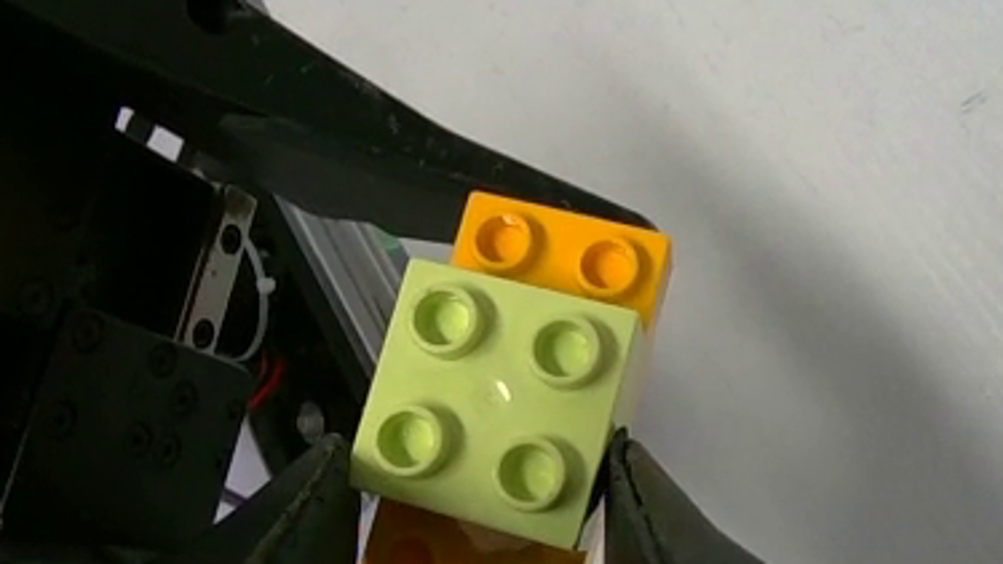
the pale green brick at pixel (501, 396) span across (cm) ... 3
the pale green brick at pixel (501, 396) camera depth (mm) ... 134
